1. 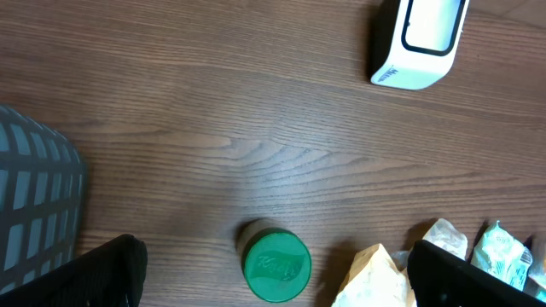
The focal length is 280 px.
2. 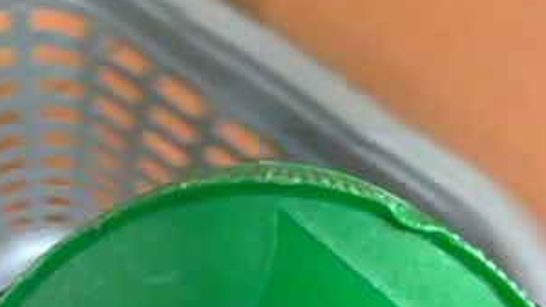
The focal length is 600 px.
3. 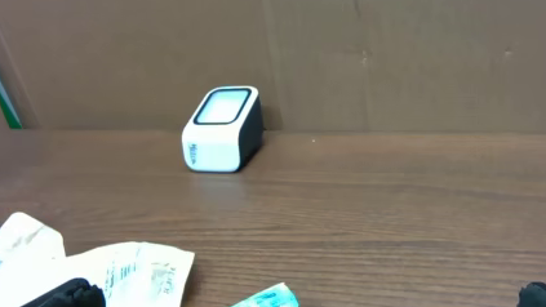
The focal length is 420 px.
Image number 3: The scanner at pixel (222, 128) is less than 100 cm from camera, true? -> yes
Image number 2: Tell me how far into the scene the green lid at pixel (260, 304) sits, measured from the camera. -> 5.8 cm, roughly.
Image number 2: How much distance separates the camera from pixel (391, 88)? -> I'd say 61.2 cm.
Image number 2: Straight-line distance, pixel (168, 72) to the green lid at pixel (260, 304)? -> ~23.1 cm
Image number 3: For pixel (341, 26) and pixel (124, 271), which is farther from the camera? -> Pixel (341, 26), it's more distant.
